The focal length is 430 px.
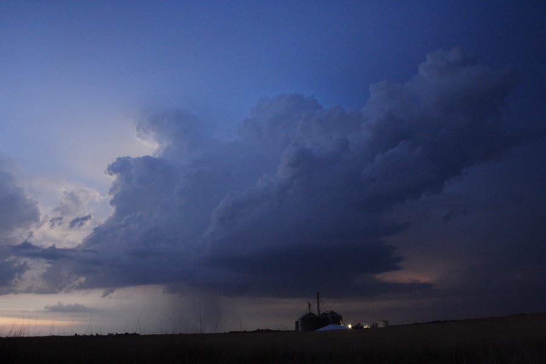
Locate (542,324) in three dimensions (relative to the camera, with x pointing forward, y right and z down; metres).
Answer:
(65.38, 40.65, 21.59)

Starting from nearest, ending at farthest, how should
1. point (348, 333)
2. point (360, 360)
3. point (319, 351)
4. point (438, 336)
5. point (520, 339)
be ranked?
point (360, 360) → point (319, 351) → point (520, 339) → point (438, 336) → point (348, 333)

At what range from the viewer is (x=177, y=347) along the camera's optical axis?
2930 centimetres

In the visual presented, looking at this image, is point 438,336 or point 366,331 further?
point 366,331

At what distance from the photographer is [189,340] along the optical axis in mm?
34250

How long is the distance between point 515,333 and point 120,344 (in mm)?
43043

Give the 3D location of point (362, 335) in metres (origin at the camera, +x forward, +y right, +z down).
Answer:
(59.47, 12.30, 21.05)

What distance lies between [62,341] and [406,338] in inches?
1385

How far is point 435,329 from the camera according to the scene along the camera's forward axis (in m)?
72.1

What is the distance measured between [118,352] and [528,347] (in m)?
29.3

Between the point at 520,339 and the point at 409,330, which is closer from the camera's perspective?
the point at 520,339

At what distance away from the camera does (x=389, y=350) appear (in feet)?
108

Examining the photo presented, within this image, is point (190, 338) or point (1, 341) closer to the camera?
point (1, 341)

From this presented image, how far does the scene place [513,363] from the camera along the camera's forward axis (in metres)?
24.7

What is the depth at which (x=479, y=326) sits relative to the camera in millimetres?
74438

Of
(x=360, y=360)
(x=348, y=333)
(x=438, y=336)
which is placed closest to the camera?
(x=360, y=360)

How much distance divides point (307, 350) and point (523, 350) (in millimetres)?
15366

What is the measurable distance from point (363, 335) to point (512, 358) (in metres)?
34.7

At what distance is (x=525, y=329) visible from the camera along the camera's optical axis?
57.2 metres

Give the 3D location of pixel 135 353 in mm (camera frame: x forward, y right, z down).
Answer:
(27734, -8807, 11024)

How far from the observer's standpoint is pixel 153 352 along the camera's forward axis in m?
28.1

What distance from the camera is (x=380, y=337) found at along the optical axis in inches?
2080

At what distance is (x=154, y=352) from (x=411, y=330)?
5484cm
